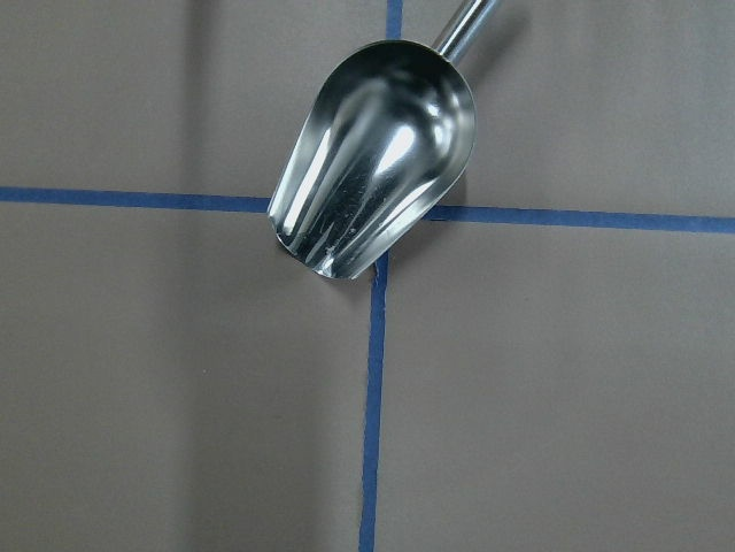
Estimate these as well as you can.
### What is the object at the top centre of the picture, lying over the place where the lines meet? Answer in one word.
Scoop

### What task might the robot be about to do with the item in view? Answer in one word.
Scooping

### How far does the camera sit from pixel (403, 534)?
Estimated at 34.5cm.

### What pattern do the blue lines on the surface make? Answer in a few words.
A cross shape

